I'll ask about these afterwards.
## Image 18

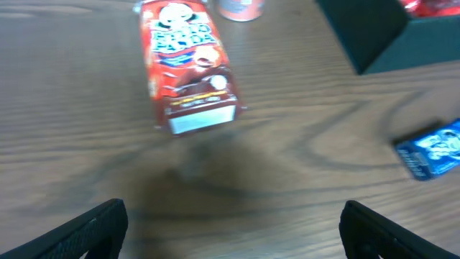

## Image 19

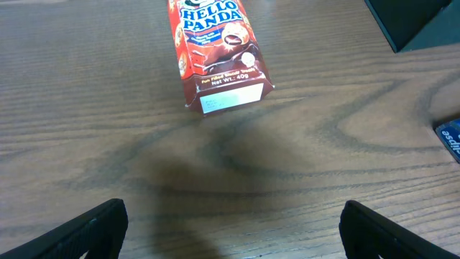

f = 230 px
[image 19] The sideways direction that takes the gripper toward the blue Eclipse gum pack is right.
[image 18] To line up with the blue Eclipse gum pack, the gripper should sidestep right.
